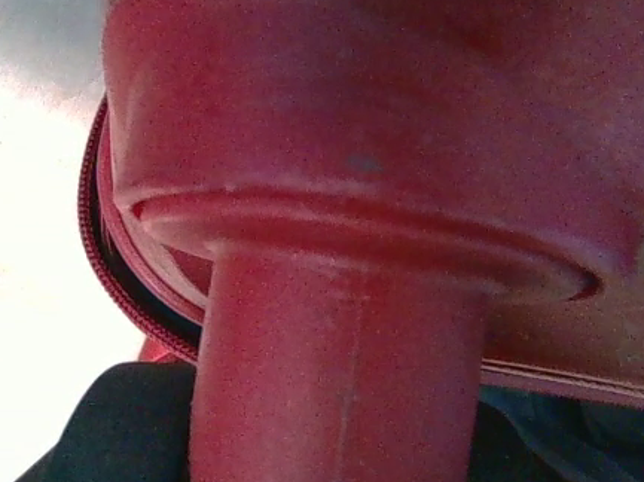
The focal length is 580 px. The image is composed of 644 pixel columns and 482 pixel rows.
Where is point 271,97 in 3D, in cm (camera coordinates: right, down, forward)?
(-0.4, -1.2, 4.9)

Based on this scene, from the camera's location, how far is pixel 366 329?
0.052 meters

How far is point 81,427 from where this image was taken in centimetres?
6.4

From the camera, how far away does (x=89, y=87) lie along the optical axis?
27.0 cm

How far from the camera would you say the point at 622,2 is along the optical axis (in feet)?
0.153

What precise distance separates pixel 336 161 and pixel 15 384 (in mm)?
257

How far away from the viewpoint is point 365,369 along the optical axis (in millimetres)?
52

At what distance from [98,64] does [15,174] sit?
0.216ft

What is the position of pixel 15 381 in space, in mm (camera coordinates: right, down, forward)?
(-137, 63, 252)

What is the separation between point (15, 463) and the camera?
249 mm

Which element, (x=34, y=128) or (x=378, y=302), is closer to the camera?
(x=378, y=302)

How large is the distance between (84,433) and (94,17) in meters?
0.261

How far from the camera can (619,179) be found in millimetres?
50

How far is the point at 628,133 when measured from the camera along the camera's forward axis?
5.0cm

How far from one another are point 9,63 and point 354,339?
0.909ft

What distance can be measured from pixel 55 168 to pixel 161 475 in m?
0.237

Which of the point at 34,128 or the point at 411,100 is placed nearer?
the point at 411,100

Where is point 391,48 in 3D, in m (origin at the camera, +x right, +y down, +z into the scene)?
(0.006, -0.016, 0.048)

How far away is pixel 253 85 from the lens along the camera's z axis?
5.0cm

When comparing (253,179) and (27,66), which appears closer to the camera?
(253,179)
